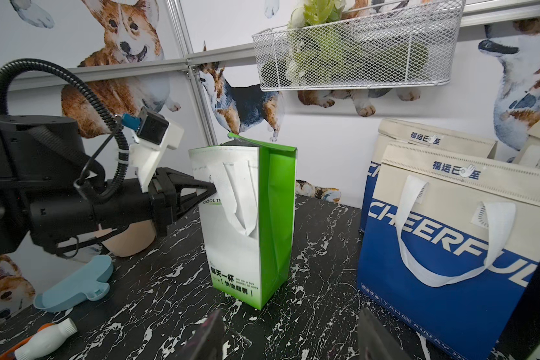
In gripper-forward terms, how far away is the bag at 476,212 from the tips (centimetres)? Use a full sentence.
The axial distance from the jaws to the bag at 476,212 is 16.5 cm.
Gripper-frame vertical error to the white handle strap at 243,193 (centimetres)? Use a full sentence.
For the arm to point straight at the white handle strap at 243,193, its up/down shift in the end effector's frame is 5.4 cm down.
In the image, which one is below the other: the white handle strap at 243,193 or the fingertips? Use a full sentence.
In the image, the fingertips are below the white handle strap at 243,193.
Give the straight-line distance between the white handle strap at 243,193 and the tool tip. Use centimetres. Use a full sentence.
The gap between the jaw tips and the white handle strap at 243,193 is about 25.1 cm.
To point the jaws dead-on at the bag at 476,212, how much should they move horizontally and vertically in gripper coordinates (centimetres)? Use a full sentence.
Aligning the claw with the bag at 476,212 in gripper coordinates takes 22.0 cm right and 4.4 cm down.
